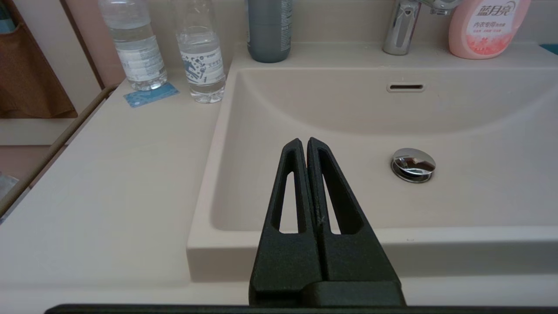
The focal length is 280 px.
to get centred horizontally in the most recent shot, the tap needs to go left.
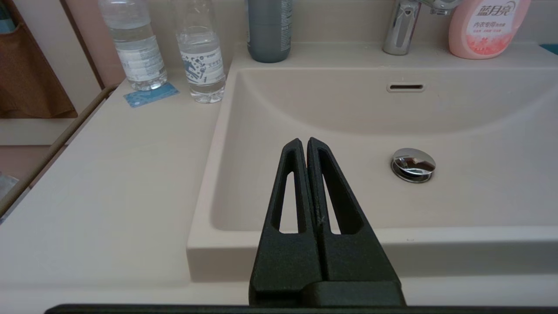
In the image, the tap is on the right.
